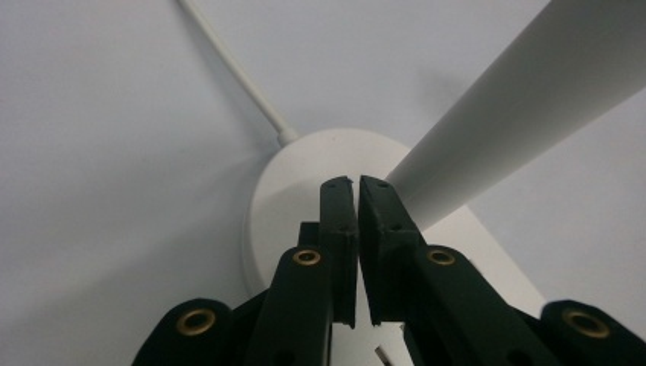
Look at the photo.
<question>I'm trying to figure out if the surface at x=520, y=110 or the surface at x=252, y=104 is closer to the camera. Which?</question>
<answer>The surface at x=520, y=110</answer>
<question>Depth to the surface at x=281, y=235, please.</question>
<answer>~4.7 in</answer>
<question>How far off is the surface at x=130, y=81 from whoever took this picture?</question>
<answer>~6.4 in</answer>
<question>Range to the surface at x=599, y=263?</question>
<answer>~8.1 in</answer>
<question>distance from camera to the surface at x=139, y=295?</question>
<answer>~4.8 in</answer>
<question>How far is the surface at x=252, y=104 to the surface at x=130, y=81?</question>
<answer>~2.4 in</answer>
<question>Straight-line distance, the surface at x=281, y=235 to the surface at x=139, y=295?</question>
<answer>~2.3 in</answer>
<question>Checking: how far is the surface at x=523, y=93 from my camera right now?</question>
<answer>~2.4 in</answer>
